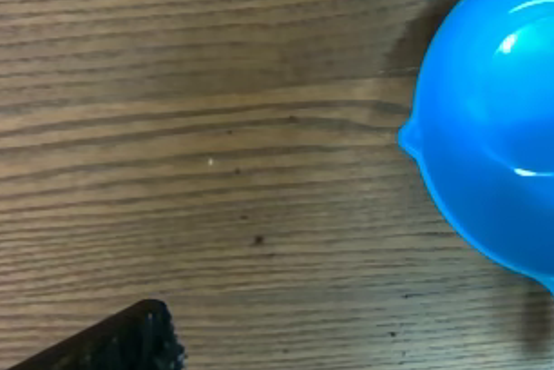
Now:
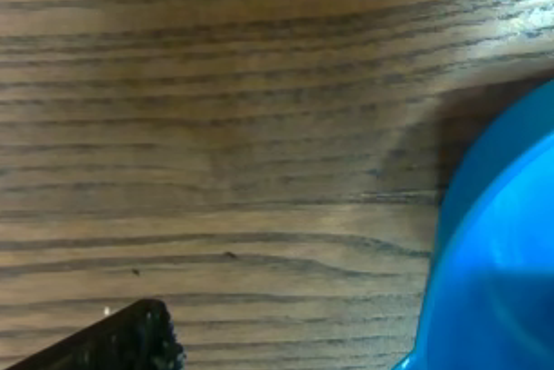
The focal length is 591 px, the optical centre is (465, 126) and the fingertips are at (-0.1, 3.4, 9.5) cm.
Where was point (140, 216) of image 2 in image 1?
[233, 93]
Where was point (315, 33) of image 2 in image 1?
out of view
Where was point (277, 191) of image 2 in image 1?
[324, 71]
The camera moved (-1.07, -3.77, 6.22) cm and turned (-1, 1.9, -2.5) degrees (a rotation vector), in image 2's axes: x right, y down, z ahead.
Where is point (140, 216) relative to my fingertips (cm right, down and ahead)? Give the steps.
Same point in image 1: (233, 93)
Lens distortion: small
With the camera's turn undone = (233, 93) rotated by (1, -1.9, 2.5) degrees = (212, 71)
Shift in y = 71 − 216 = -145 px
Pixels from centre = 71 − 126 = -55 px
Depth = (focal length × move down − pixels from centre × move ahead) ÷ shift = (591 × (-3.77) − (-55) × 6.22) ÷ (-145) = (-2228.07 − (-342.1)) ÷ (-145) = -1885.97 ÷ (-145) = 13.0 cm
Right of the camera = (x − centre x) × depth ÷ focal length = (140 − 465) × 13.0 ÷ 591 = -7.1 cm
Down from the camera = (y − centre y) × depth ÷ focal length = (216 − 126) × 13.0 ÷ 591 = 2.0 cm
From the fingertips = (right, down, depth) − fingertips = (-7.1, 2.0, 13.0) − (-0.1, 3.4, 9.5) = (-7.0, -1.4, 3.5) cm
Between the fingers? no
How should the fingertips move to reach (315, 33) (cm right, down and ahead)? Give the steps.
Same point in image 1: out of view, so can't triangulate
Estimated depth ≈ 12.1 cm
Right of the camera = (x − centre x) × depth ÷ focal length = (315 − 465) × 12.1 ÷ 591 = -3.1 cm
Down from the camera = (y − centre y) × depth ÷ focal length = (33 − 126) × 12.1 ÷ 591 = -1.9 cm
From the fingertips = (right, down, depth) − fingertips = (-3.1, -1.9, 12.1) − (-0.1, 3.4, 9.5) = (-3.0, -5.3, 2.6) cm
Between the fingers? no
